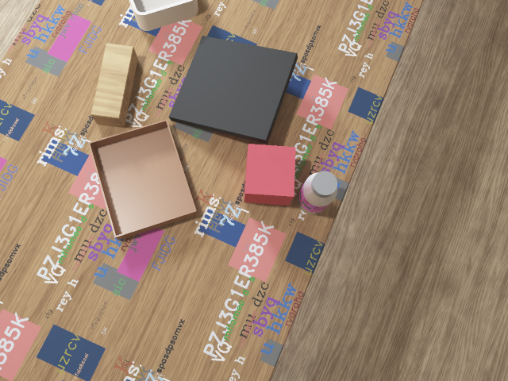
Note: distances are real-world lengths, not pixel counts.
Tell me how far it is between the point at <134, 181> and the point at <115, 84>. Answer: around 13.3 cm
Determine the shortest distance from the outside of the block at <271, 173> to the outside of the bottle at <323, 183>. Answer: around 1.1 cm
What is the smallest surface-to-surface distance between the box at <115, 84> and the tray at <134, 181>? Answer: around 1.5 cm
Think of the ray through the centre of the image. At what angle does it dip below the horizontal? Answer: around 75°
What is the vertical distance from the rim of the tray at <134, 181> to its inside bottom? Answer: around 2.0 cm
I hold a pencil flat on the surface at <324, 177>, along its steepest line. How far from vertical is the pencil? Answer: around 90°
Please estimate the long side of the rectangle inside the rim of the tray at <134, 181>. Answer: around 13.1 cm
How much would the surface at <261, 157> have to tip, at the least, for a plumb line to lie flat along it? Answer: around 90°
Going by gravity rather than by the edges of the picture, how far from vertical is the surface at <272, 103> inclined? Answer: around 76°
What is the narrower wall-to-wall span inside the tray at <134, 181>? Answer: around 10.4 cm
